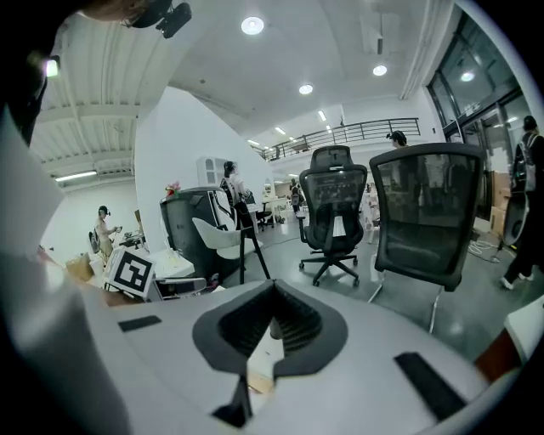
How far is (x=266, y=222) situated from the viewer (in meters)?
4.197

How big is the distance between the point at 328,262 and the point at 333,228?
1.500ft

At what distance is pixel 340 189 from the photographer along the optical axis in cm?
89.7

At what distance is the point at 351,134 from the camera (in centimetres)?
459.0

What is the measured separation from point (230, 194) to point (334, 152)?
1558 mm

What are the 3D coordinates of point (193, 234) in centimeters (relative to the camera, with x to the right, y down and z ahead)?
(-80.5, 16.6, 113.9)

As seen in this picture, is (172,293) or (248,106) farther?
(248,106)

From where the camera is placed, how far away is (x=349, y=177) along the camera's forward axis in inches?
33.00

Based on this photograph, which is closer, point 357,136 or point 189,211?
point 189,211

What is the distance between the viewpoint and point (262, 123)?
5.974 metres

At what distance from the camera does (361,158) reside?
4.469 metres

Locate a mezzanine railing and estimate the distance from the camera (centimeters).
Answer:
(357,132), 426.6 centimeters

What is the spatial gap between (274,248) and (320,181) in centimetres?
158.7

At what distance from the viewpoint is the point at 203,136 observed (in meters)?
2.481

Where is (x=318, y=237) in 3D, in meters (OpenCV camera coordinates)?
(0.366, 0.163, 1.038)

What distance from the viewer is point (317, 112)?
5.066 m

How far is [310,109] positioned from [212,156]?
541.9 cm

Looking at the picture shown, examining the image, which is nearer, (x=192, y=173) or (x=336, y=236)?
(x=336, y=236)
